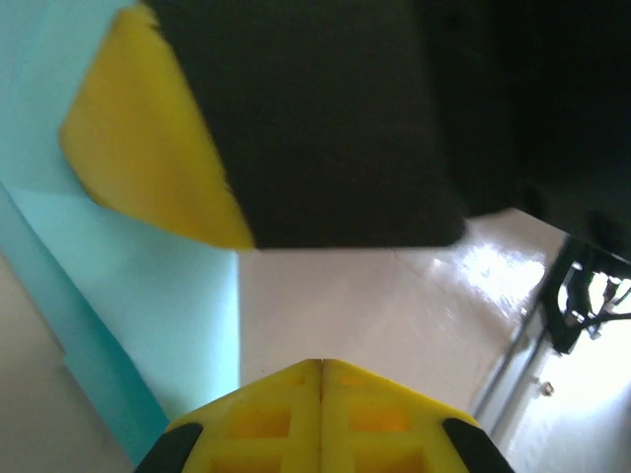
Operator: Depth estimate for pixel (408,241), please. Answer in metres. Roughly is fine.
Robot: 0.06 m
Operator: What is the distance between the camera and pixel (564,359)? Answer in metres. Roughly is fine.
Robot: 0.30 m
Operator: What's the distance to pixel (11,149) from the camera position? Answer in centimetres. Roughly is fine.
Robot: 7 cm
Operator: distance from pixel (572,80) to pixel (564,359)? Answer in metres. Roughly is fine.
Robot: 0.32 m
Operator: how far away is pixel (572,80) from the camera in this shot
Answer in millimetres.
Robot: 53 mm
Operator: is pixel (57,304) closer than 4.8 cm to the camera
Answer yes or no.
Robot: No
